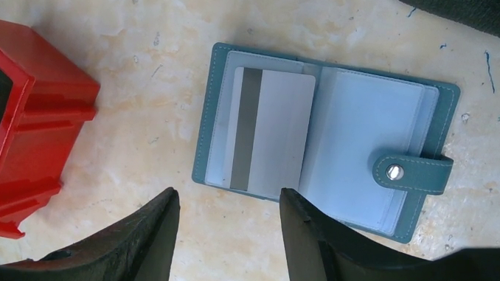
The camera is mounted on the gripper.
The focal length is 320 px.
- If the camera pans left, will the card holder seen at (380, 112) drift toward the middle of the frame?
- No.
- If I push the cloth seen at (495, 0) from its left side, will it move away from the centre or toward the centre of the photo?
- Away from the centre.
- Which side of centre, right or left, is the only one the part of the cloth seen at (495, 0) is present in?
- Right.
